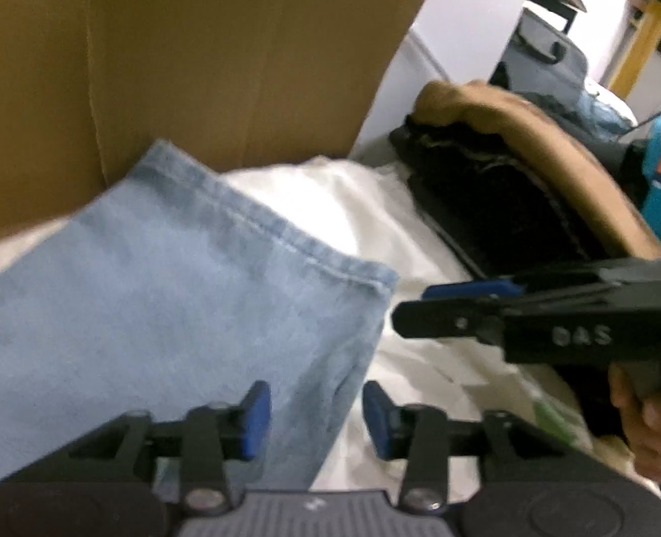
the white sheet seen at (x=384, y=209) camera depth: 0.281m
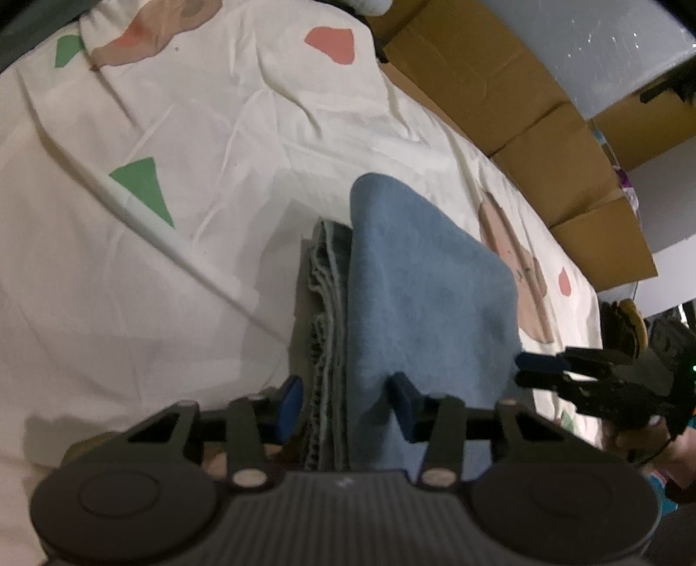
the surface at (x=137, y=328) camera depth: 0.134m
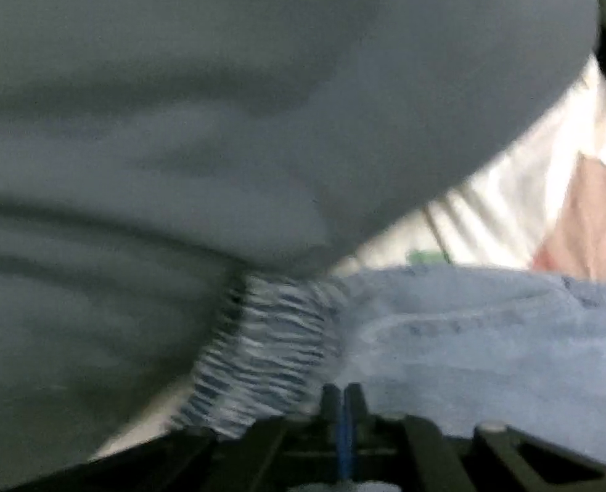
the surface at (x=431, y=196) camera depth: 0.249m
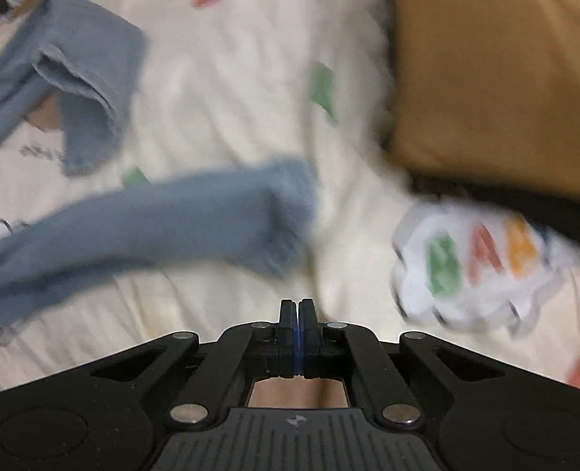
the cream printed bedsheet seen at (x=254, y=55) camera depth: 0.325m
